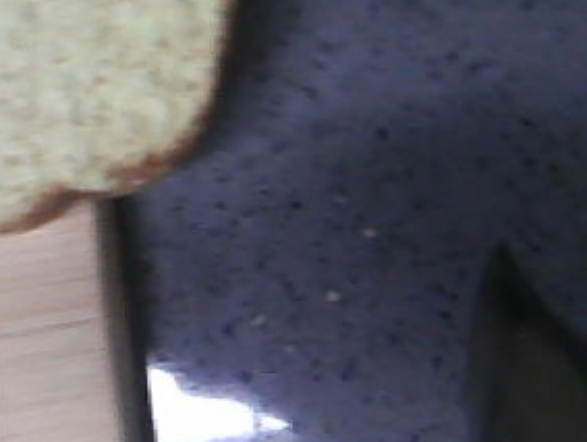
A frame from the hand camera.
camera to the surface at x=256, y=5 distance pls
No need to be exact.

23 cm, roughly.

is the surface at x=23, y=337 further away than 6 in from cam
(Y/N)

Y

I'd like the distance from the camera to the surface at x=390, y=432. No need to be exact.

That's 23 cm.

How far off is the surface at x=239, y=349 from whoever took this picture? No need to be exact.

Roughly 23 cm.

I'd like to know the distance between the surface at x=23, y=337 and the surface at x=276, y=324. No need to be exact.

6 cm or so.

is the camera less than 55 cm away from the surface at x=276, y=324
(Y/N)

Y

